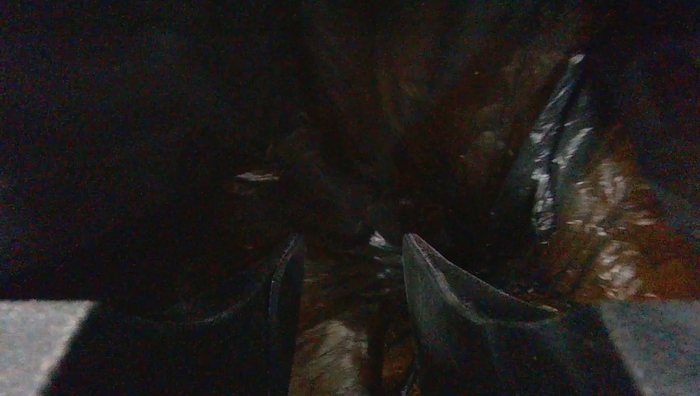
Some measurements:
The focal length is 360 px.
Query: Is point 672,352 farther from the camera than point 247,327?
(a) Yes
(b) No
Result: (b)
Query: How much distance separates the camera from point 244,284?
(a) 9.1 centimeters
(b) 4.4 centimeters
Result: (a)
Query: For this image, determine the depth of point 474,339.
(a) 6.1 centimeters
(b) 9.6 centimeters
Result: (a)
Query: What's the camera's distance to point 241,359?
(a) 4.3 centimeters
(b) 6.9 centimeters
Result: (b)
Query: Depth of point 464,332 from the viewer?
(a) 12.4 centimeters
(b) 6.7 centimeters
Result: (b)
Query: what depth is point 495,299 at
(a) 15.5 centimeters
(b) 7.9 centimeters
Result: (b)
